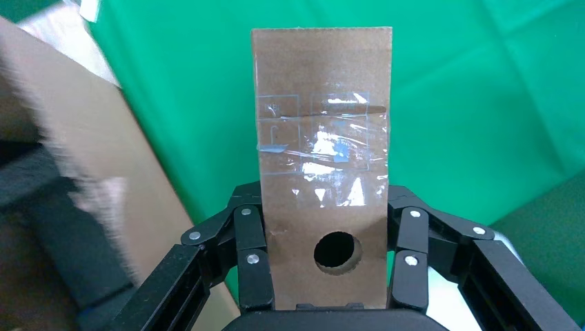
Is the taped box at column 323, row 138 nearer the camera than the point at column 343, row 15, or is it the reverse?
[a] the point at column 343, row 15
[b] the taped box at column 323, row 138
b
